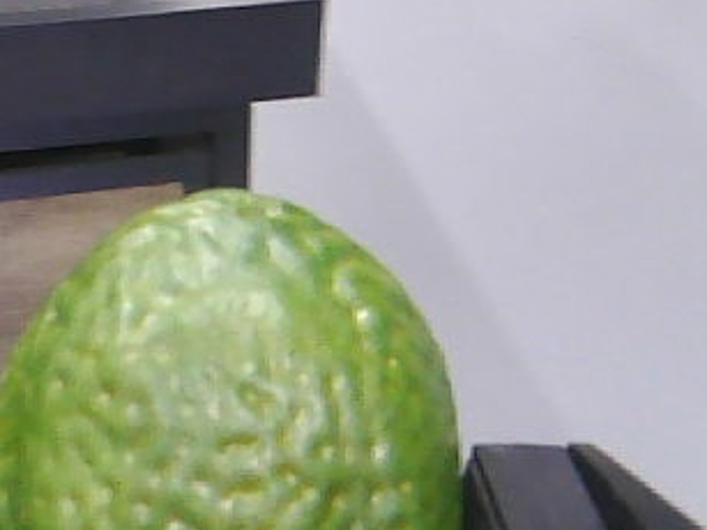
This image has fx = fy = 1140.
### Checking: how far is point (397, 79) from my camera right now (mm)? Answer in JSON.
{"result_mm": 2515}

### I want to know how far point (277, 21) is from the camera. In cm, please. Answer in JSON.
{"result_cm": 99.2}

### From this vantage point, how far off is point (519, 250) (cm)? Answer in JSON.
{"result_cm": 204.2}

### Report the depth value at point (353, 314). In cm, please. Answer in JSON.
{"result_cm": 11.7}

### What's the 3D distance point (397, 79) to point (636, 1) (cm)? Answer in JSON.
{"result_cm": 76.9}

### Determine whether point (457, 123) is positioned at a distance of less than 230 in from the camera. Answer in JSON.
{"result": true}

